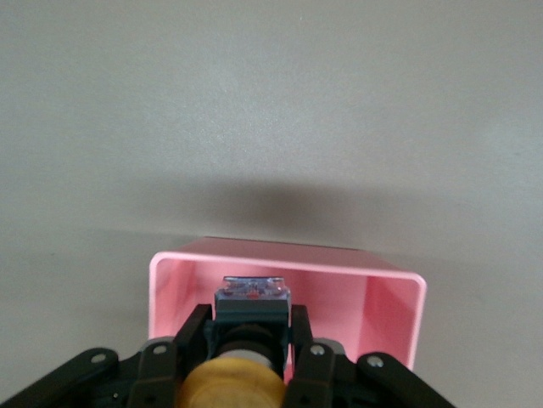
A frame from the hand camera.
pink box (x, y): (389,315)
